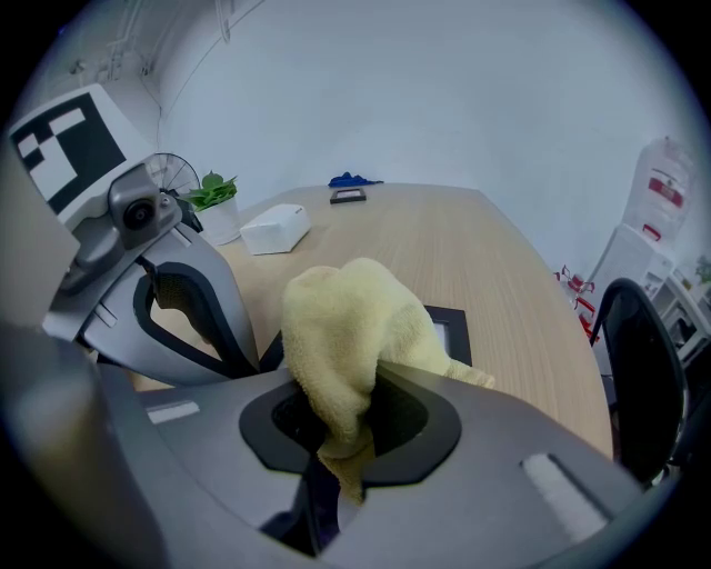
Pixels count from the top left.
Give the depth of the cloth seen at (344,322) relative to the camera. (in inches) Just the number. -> 3.0
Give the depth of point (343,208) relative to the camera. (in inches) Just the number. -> 17.7
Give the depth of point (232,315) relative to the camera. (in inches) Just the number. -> 3.7
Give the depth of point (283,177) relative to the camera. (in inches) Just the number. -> 35.8
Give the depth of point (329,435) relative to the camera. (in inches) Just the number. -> 2.9
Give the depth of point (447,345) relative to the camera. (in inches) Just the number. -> 4.4
